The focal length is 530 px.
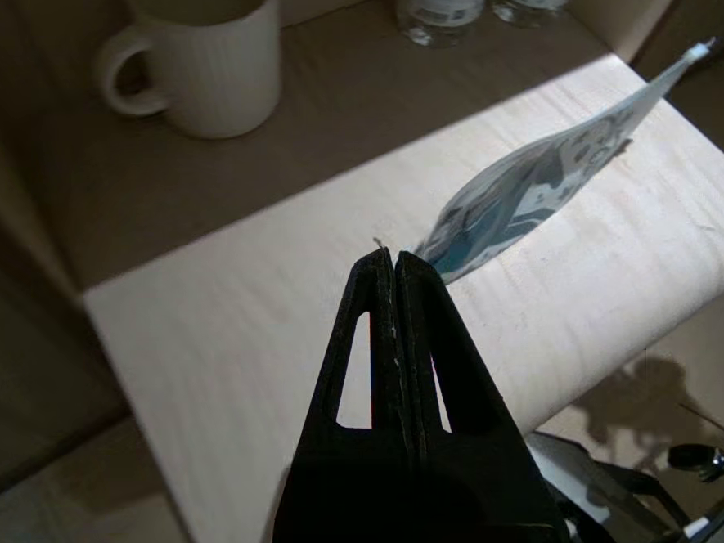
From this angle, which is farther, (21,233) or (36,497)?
(36,497)

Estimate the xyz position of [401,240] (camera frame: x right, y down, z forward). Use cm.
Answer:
(2.6, -2.0, 35.2)

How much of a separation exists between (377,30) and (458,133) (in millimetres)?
117

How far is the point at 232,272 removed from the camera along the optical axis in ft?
1.056

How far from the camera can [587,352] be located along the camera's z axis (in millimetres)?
340

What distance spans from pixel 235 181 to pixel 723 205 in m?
0.358

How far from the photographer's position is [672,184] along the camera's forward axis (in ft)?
1.330

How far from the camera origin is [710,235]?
391 mm

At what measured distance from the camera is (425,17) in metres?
0.417

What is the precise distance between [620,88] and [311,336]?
0.333m

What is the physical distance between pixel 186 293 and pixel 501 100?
28.2cm

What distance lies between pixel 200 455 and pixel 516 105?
34.1 centimetres

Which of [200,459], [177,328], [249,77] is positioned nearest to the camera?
[200,459]

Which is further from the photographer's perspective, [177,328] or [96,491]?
[96,491]

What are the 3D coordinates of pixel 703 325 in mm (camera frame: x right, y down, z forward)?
(789, 124, 1238)

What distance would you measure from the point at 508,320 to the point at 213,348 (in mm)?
182

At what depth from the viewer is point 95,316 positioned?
296 mm

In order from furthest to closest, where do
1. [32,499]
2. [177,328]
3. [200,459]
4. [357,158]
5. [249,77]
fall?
[32,499] → [357,158] → [249,77] → [177,328] → [200,459]

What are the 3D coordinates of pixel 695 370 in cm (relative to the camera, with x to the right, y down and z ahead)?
(74.3, 22.0, 119.1)

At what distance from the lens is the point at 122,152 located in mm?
349

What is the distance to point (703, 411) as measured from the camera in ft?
3.793

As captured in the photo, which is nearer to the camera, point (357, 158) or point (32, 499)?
point (357, 158)

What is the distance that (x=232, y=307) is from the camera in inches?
12.27
